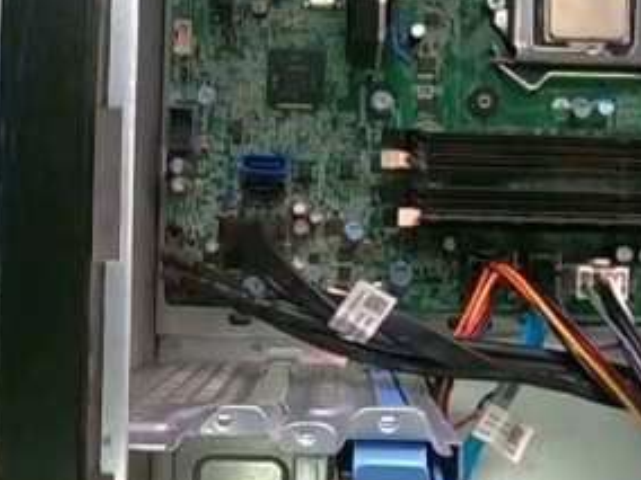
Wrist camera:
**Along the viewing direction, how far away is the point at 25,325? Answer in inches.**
roughly 7.1 inches

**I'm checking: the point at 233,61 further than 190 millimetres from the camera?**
yes

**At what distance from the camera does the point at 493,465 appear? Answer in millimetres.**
roughly 352 millimetres

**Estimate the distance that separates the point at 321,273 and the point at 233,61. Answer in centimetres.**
roughly 8.6 centimetres

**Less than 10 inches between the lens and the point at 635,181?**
no

